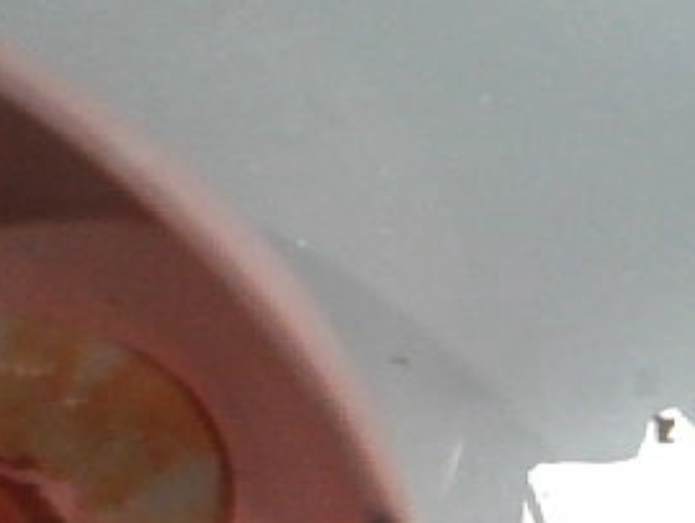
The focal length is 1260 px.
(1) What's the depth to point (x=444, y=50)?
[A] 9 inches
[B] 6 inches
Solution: B
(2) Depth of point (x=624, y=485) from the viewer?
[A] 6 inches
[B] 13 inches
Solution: A
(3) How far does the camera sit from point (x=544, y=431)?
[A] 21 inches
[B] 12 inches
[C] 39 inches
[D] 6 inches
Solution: D
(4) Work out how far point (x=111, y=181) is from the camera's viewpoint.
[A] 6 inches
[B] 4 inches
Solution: A
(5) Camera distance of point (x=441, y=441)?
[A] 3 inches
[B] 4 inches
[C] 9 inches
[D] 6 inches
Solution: D
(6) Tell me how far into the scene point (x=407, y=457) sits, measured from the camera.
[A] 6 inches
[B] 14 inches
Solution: A
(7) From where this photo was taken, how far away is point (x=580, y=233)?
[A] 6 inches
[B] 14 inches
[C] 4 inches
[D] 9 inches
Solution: A
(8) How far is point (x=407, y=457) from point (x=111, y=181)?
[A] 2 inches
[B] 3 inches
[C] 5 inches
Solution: A
